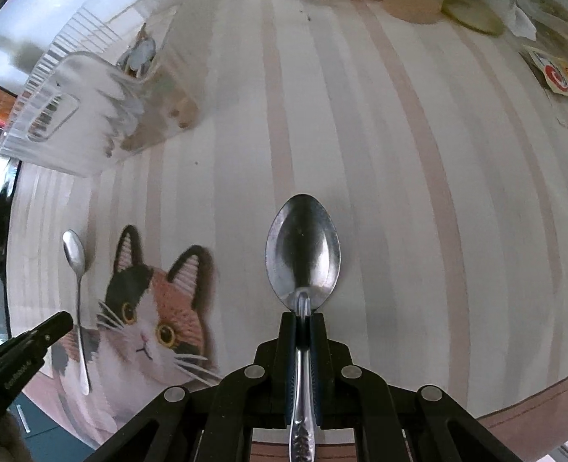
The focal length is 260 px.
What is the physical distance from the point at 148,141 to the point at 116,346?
0.533ft

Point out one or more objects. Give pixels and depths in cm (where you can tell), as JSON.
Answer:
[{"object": "large oval metal spoon", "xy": [304, 251], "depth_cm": 12.1}, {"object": "round spoon", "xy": [74, 251]}, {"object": "packet", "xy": [559, 78]}]

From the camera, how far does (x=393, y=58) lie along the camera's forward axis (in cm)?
14.2

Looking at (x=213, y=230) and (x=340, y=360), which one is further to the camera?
(x=213, y=230)

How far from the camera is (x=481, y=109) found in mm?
122

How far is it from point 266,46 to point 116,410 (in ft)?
1.09

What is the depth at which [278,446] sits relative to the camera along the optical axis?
0.399 feet

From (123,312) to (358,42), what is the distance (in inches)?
10.46

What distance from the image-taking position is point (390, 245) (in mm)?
126

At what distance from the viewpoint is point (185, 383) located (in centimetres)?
14.1

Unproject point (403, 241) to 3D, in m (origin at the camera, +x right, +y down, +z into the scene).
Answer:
(0.062, 0.004, 0.124)

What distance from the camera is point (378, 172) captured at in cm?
13.3

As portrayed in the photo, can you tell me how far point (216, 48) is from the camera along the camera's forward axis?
18.1cm

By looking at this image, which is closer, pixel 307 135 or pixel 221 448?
pixel 221 448

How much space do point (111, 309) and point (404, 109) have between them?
0.25m

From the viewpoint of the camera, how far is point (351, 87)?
5.70 inches

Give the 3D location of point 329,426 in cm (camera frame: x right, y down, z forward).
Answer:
(1.2, 5.5, 5.7)

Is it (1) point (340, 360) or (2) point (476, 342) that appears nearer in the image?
(1) point (340, 360)
